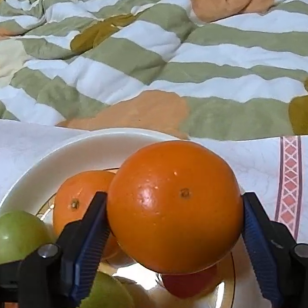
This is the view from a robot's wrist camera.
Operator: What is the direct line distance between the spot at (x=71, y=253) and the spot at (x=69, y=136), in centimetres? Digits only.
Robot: 21.7
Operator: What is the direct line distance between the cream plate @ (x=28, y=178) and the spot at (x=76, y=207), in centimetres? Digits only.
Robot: 7.1
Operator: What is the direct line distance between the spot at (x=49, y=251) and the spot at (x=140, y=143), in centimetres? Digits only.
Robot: 11.8
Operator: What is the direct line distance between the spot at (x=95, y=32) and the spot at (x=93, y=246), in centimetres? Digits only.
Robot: 62.4
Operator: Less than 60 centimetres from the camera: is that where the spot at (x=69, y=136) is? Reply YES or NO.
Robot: YES
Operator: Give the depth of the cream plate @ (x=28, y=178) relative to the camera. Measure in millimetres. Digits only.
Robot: 196
